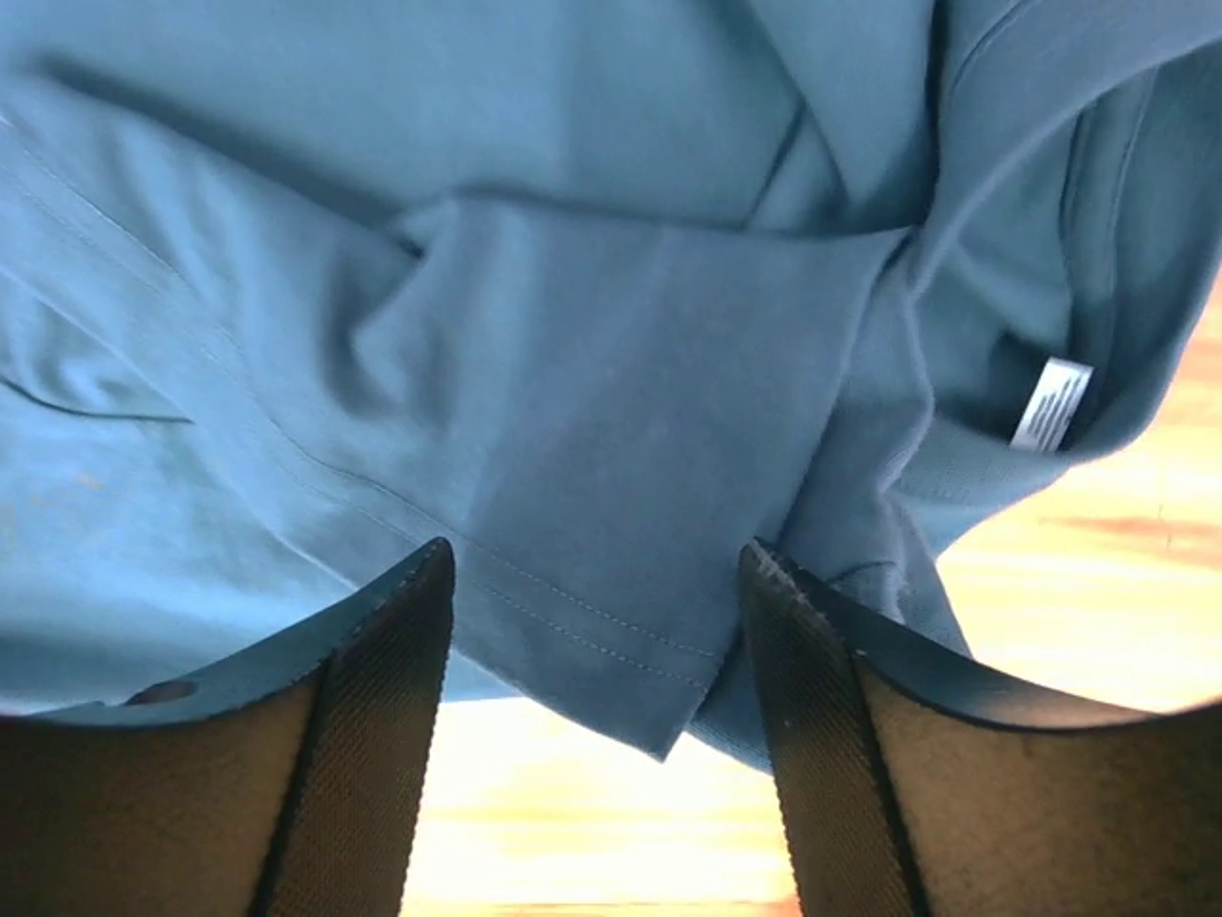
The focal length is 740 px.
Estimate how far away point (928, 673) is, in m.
0.079
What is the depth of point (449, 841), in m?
0.276
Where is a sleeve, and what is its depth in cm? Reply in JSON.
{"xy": [631, 440], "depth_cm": 16.5}
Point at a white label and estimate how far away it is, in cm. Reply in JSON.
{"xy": [1051, 402], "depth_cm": 16.9}
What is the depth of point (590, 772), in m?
0.259
